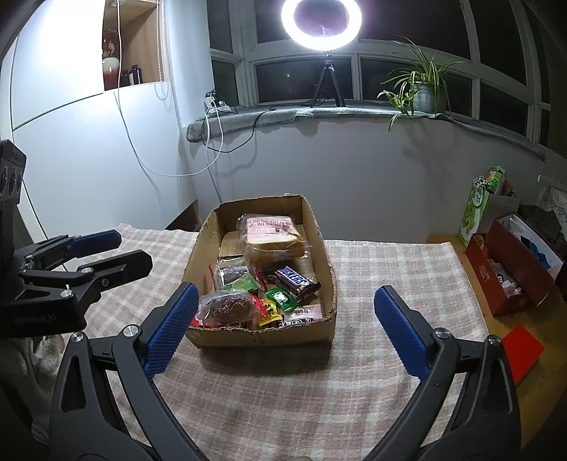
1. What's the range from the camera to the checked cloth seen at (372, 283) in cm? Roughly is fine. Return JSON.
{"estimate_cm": 27}
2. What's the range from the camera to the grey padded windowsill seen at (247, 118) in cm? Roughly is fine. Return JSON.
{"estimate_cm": 64}
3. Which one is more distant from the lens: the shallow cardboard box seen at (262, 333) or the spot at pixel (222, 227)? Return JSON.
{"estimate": "spot at pixel (222, 227)"}
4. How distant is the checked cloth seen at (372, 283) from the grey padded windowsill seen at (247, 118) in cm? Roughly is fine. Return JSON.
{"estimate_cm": 61}
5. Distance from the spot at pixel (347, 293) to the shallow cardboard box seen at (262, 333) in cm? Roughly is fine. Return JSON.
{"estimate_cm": 14}
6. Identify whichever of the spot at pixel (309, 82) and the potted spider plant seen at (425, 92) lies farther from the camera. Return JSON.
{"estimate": "spot at pixel (309, 82)"}
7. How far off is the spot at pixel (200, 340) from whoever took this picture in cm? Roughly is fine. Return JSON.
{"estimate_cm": 19}
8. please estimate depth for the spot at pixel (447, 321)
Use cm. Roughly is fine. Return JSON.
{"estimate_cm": 20}
